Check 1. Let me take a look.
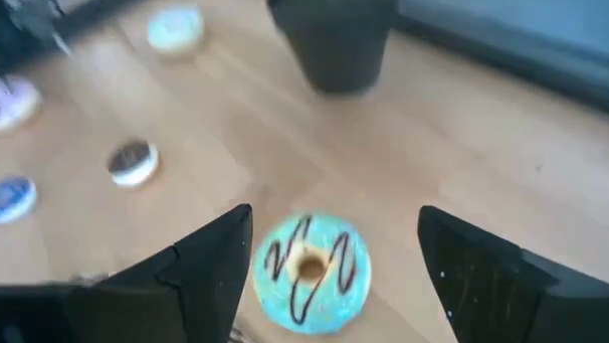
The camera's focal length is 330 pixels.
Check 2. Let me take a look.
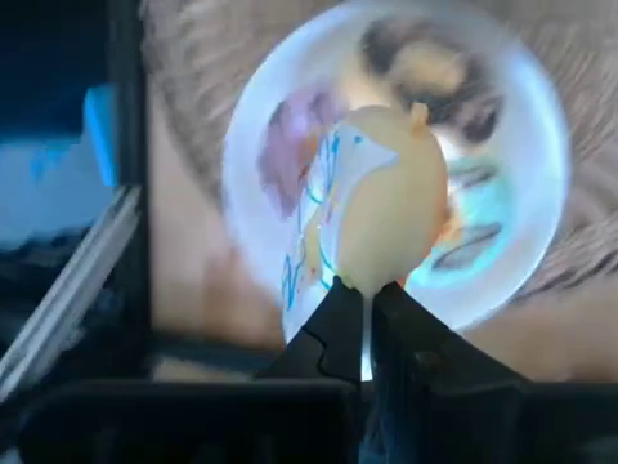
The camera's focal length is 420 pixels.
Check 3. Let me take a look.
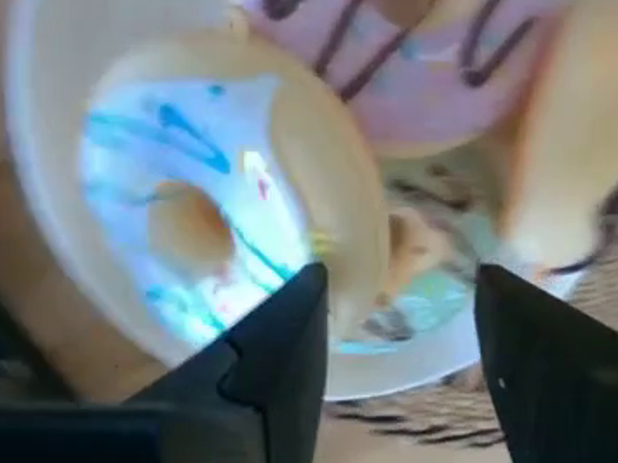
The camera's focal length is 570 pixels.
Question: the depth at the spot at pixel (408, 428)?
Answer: roughly 24.4 cm

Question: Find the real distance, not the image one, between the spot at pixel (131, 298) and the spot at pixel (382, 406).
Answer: roughly 11.9 cm

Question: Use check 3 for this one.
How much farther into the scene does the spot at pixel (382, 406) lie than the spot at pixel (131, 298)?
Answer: roughly 6.9 cm

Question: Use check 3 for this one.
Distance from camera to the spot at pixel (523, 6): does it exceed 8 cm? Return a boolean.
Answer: true

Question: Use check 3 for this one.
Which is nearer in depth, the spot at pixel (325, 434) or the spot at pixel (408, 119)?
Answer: the spot at pixel (408, 119)

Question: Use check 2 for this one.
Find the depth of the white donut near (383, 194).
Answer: roughly 9.5 cm

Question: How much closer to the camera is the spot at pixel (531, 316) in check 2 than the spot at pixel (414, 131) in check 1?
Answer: 5.2 cm

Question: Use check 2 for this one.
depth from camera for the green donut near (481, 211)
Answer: roughly 21.3 cm

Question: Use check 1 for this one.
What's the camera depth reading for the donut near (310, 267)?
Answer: roughly 21.8 cm

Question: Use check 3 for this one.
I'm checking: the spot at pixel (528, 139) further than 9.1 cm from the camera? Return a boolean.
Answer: true

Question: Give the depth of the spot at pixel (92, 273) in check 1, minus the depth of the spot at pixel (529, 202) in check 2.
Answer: 6.4 cm

